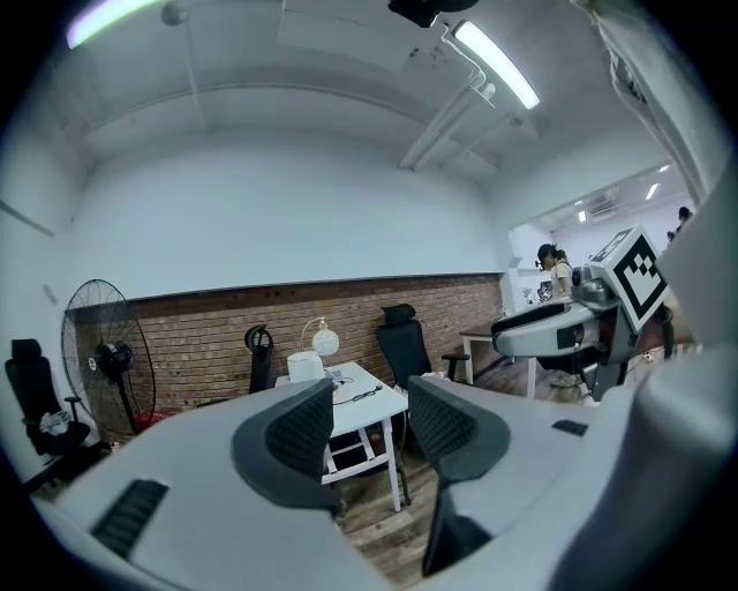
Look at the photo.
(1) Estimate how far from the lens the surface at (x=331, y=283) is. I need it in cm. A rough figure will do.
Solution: 143
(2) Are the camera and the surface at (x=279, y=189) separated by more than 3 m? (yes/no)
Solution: No
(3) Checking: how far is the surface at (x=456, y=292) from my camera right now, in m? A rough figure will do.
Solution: 2.04
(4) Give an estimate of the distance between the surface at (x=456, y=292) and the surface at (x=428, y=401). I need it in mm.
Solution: 2216
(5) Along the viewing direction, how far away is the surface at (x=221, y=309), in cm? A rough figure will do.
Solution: 106
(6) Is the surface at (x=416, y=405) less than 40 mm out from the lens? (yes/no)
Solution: No
